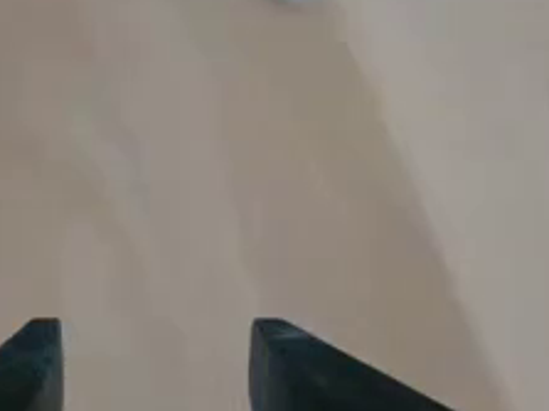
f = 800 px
The estimated depth of pixel (129, 212) from the camera is 18.8 cm.
The estimated depth of pixel (316, 15) from the camera is 23.6 cm.
The estimated depth of pixel (422, 119) from the camera is 22.5 cm.
The estimated depth of pixel (188, 161) from the camera is 19.9 cm.
The estimated depth of pixel (23, 119) from the camera is 19.4 cm.
The estimated depth of pixel (198, 163) from the camera is 20.0 cm.
